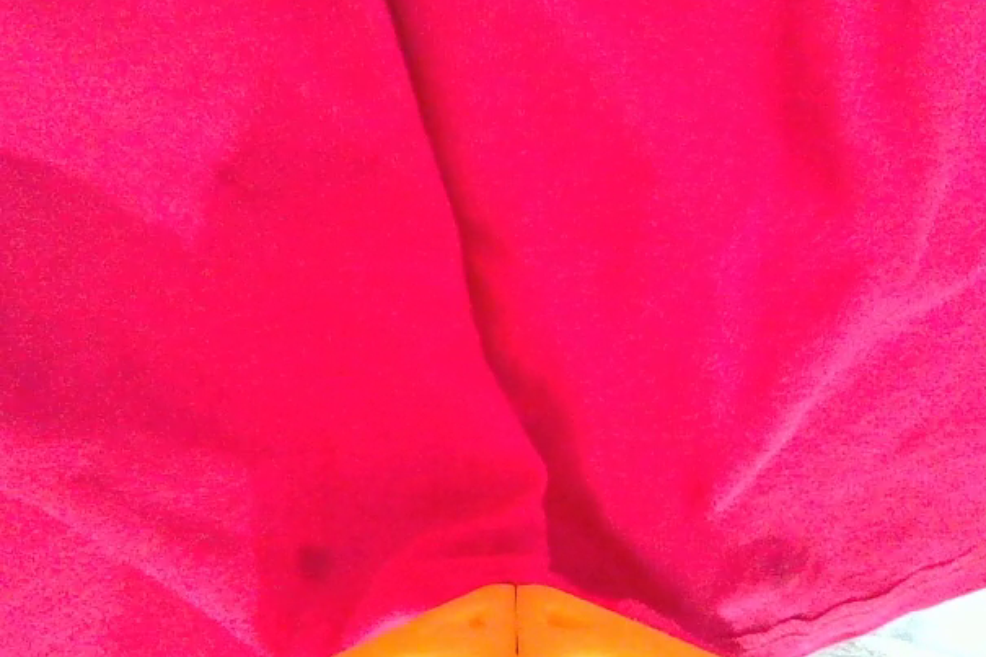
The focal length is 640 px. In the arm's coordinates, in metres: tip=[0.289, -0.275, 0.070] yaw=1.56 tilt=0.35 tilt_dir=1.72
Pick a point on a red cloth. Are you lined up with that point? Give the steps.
Red cloth: pixel (628, 295)
Where the gripper would land: (444, 477)
Offset right in the image ≈ 0.038 m
Offset up in the image ≈ 0.034 m
Image right, in the arm's axes = (cos(yaw), sin(yaw)) = (cos(1.56), sin(1.56)) = (0.011, 1.000)
Image up, in the arm's axes = (-sin(yaw), cos(yaw)) = (-1.000, 0.011)
Move = offset right · image right + offset up · image up = 0.038 · (0.011, 1.000) + 0.034 · (-1.000, 0.011) = (-0.034, 0.038) m
New position = tip + move = (0.289, -0.275) + (-0.034, 0.038) = (0.255, -0.237) m
Length of the move = √((-0.034)² + 0.038²) = 0.051 m
Lined up (within 0.02 m)? 0.051 ≥ 0.02, so no
